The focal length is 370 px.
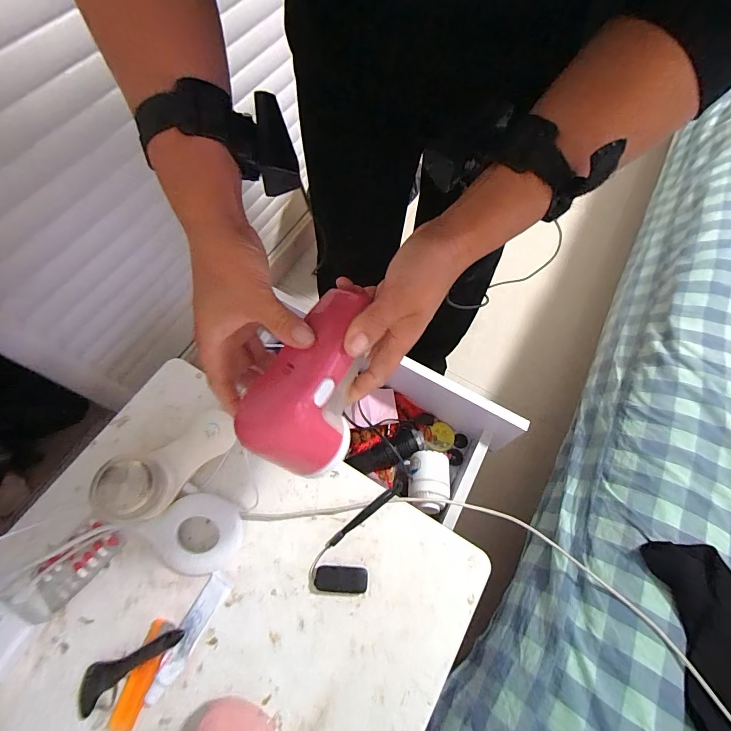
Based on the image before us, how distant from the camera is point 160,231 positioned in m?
0.664

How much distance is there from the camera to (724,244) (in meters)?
0.609

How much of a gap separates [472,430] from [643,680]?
1.059 feet

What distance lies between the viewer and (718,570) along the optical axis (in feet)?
1.314

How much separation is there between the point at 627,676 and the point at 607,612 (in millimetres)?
52

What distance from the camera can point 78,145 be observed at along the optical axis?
48.9cm

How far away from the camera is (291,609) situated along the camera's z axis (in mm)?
389

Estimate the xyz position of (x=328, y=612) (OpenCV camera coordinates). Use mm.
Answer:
(-38, 257, 389)

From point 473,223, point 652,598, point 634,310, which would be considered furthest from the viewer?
point 634,310

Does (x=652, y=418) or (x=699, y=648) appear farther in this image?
(x=652, y=418)

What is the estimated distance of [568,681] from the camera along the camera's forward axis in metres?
0.371

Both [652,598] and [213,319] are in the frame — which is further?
[652,598]

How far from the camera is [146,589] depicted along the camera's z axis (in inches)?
15.46

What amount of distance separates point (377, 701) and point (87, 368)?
677 mm

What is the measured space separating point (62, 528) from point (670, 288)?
91.3 centimetres

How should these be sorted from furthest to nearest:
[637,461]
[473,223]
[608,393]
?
1. [608,393]
2. [637,461]
3. [473,223]

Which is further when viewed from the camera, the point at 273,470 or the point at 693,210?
the point at 693,210

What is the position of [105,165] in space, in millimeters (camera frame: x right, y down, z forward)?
(-359, -277, 518)

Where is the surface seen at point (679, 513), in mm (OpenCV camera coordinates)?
(362, 171, 432)

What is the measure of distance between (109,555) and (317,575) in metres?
0.225

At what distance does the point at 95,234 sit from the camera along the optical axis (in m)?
0.573

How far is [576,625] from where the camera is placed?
39.9 centimetres

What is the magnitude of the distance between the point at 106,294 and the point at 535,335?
42.61 inches
